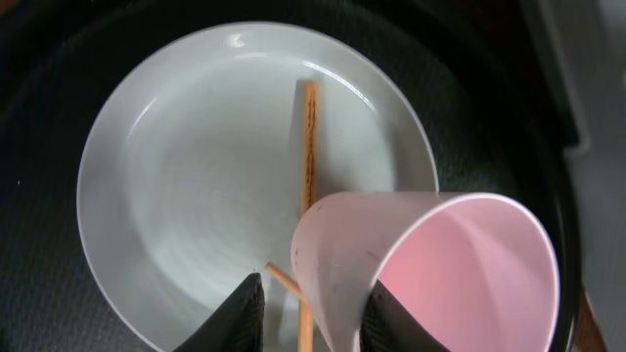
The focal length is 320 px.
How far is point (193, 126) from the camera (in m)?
0.179
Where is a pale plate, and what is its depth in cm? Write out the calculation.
Position in the image: (190, 180)
Opposite edges: (119, 316), (354, 51)
Apparent size = √((354 − 119)² + (316 − 51)²) = 354 px
True size ≈ 18.6 cm
Depth = focal length × true size / apparent size = 320 × 18.6 / 354 = 16.8 cm
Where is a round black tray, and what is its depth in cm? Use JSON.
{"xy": [496, 153], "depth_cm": 18.0}
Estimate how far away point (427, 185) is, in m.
0.168
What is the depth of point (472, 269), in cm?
12.4
